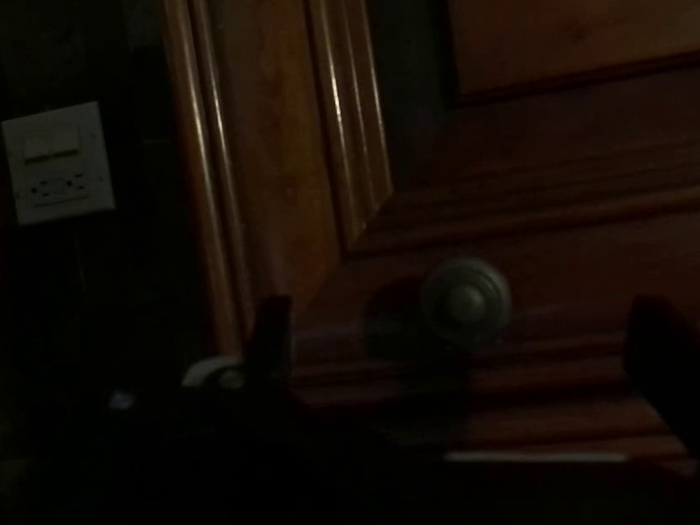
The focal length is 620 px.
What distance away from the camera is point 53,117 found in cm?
64.3

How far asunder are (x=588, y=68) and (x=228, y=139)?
0.12 m

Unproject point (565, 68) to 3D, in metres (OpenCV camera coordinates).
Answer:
(0.069, -0.062, 0.200)

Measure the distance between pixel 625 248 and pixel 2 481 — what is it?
744mm

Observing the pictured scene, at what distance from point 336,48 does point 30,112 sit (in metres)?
0.56

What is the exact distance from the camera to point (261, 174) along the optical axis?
0.22 meters

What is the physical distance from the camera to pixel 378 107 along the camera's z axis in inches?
8.47

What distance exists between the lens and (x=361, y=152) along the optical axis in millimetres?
216

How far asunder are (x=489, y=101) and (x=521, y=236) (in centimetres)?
4.7

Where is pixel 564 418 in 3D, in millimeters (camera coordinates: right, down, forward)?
(71, 52, 208)

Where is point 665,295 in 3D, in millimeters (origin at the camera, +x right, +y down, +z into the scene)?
(102, 11, 203)

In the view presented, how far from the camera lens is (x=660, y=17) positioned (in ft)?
0.63

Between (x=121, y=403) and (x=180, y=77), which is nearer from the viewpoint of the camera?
(x=121, y=403)

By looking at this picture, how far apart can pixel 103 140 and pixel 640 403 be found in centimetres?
58.6

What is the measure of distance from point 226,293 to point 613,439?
0.461 feet

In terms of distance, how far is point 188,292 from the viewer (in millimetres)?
650

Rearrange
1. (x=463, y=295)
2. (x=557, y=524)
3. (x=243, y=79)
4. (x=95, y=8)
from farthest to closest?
(x=95, y=8), (x=243, y=79), (x=463, y=295), (x=557, y=524)

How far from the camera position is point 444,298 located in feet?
0.62

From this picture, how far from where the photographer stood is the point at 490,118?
0.21m

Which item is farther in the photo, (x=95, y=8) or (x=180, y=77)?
(x=95, y=8)

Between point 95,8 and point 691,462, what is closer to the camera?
point 691,462

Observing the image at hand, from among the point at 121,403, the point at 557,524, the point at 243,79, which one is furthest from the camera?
the point at 243,79

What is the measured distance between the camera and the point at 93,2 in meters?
0.63
